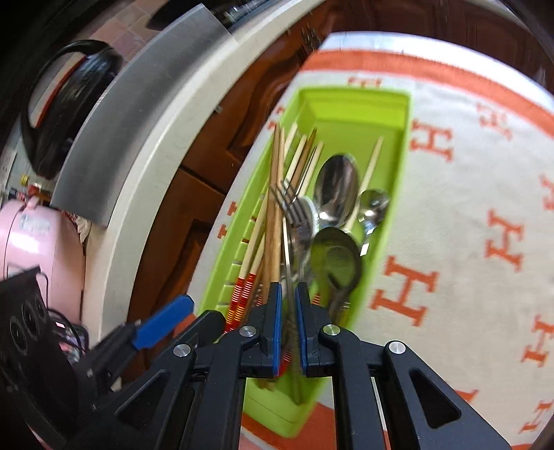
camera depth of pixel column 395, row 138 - 179 mm.
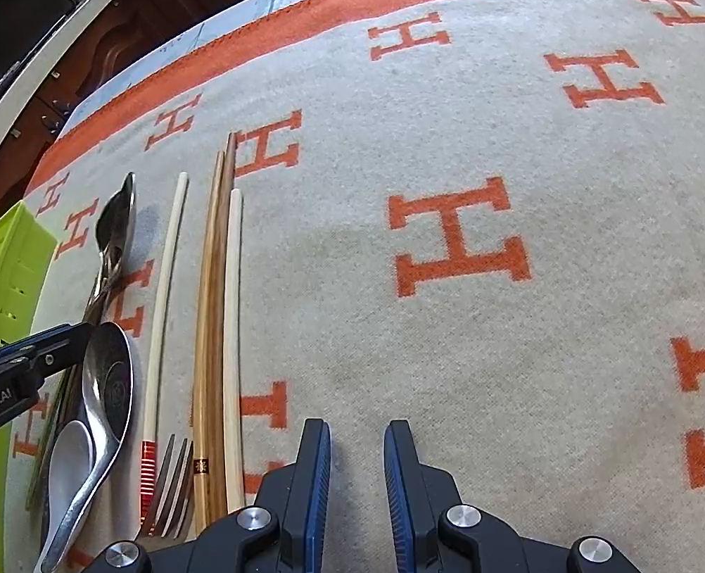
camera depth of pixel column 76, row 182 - 324 mm.
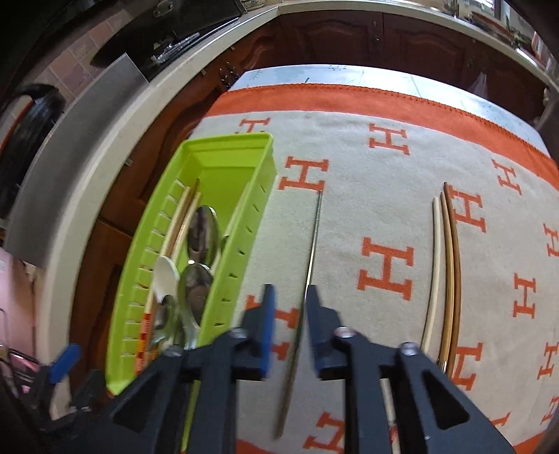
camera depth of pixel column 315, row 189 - 202 mm.
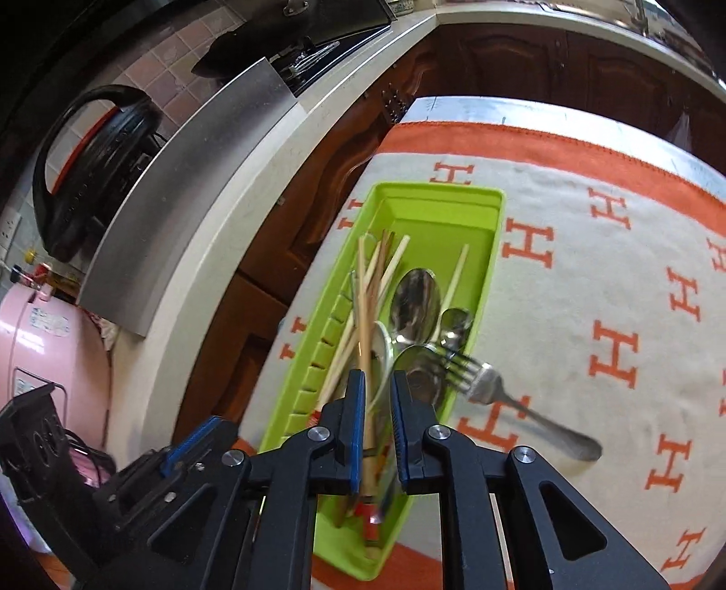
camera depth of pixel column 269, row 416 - 240 mm.
